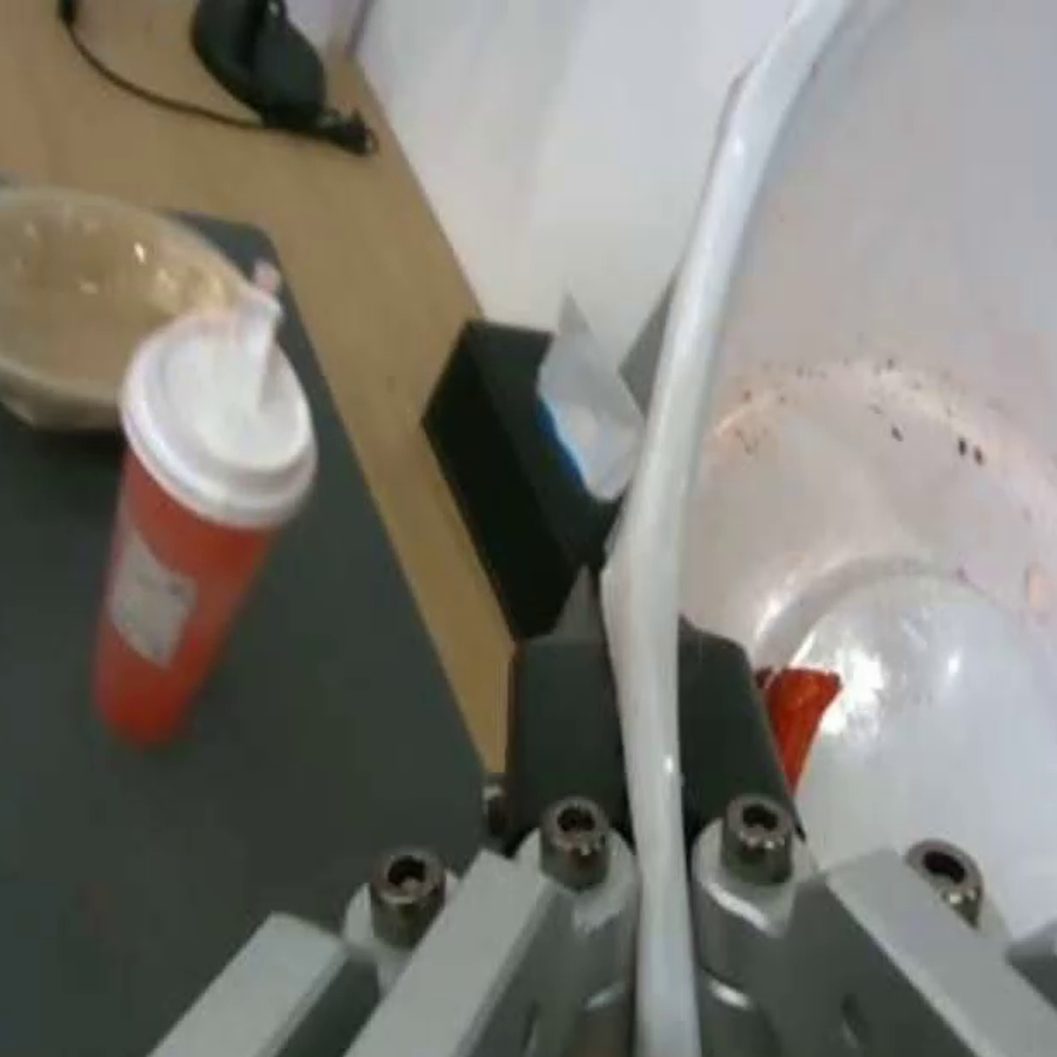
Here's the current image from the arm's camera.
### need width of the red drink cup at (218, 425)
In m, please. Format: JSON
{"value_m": 0.08}

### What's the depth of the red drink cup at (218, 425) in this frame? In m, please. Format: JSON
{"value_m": 0.38}

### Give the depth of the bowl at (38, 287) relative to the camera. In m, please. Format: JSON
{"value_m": 0.56}

